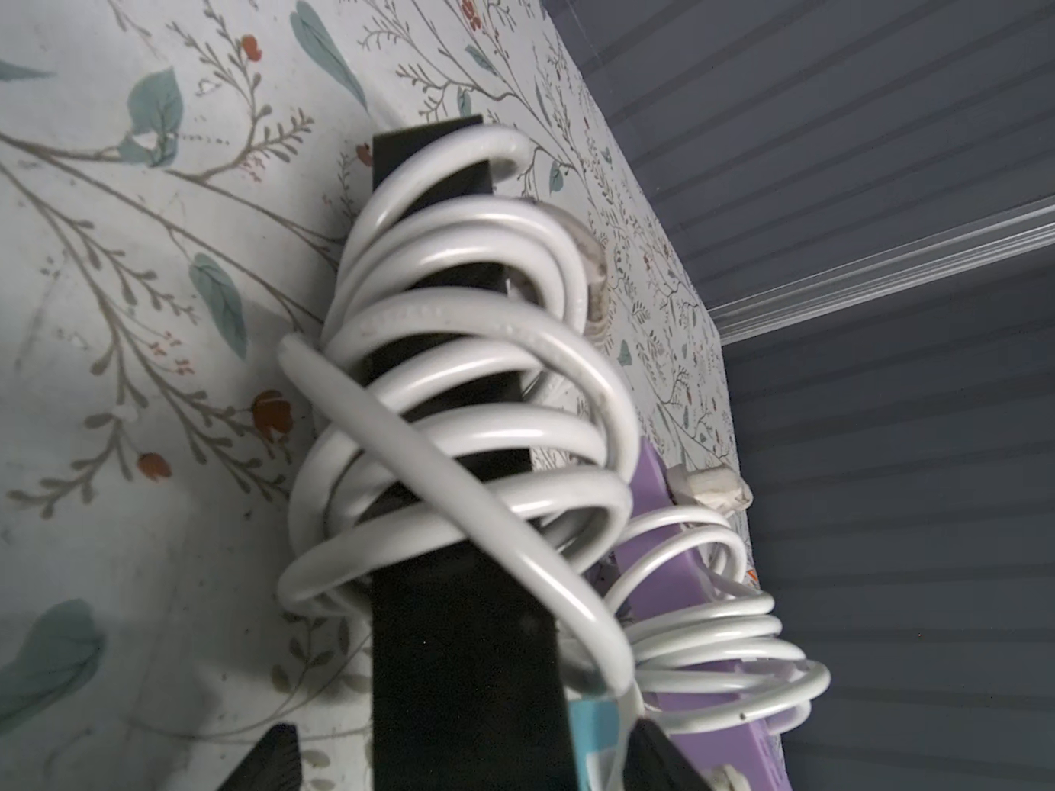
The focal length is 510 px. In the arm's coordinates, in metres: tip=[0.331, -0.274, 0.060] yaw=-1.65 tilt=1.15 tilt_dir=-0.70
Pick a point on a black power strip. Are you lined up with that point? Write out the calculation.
Black power strip: at (458, 649)
Where the gripper would land if it went straight down: (318, 731)
Offset right in the image ~ -0.017 m (measured parallel to the ground, though from here the point appears right of the landing spot)
Offset up in the image ~ 0.016 m
Image right, in the arm's axes = (cos(yaw), sin(yaw)) = (cos(-1.65), sin(-1.65)) = (-0.079, -0.997)
Image up, in the arm's axes = (-sin(yaw), cos(yaw)) = (0.997, -0.079)
Move = offset right * image right + offset up * image up = -0.017 * (-0.079, -0.997) + 0.016 * (0.997, -0.079) = (0.017, 0.016) m
New position = tip + move = (0.331, -0.274) + (0.017, 0.016) = (0.348, -0.258) m
Length of the move = sqrt(0.017**2 + 0.016**2) = 0.023 m
Lined up (within 0.02 m)? 0.023 >= 0.02, so no
